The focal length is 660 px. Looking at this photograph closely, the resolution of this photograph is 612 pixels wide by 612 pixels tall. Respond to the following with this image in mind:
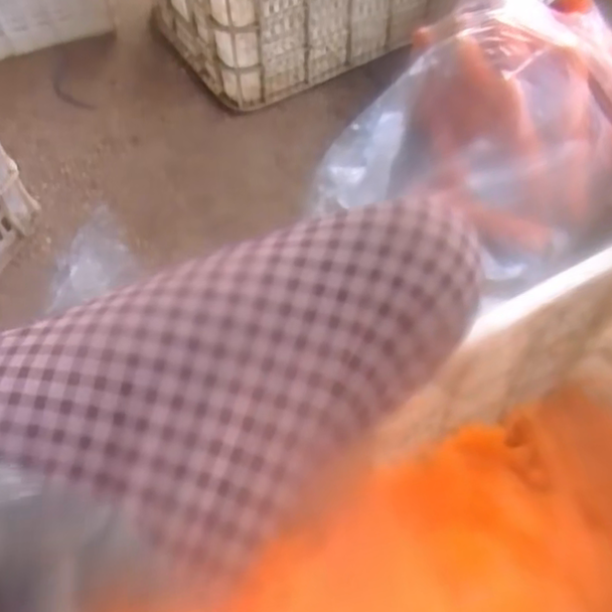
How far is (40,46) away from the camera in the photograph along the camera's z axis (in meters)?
1.11

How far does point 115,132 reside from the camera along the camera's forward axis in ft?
3.39

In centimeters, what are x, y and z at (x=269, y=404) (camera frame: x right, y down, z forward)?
(-1.7, 4.6, 32.9)

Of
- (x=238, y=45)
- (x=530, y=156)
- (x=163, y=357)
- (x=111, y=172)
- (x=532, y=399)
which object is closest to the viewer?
(x=163, y=357)

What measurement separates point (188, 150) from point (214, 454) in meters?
0.77

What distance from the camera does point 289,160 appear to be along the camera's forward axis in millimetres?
963

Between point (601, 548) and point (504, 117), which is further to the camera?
point (504, 117)

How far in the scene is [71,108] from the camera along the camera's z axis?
3.442ft

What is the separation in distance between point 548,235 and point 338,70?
0.47 meters

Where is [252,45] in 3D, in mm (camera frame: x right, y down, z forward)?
(-75, -363, 882)

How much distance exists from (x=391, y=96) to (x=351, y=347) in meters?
0.56

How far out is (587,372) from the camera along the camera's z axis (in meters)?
0.73

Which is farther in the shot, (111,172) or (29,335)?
(111,172)

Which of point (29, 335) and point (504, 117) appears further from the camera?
point (504, 117)

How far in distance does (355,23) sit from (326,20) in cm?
7.9

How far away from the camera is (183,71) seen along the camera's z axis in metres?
1.07

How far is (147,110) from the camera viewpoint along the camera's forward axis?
1037 mm

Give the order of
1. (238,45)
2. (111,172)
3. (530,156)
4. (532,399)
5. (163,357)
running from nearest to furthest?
1. (163,357)
2. (532,399)
3. (530,156)
4. (238,45)
5. (111,172)

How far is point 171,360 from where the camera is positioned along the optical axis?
0.32 meters

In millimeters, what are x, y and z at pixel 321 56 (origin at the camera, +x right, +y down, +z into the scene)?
(24, -394, 1000)

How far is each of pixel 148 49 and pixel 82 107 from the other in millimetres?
142

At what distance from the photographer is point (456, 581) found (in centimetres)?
55.7

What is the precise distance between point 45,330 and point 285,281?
123mm
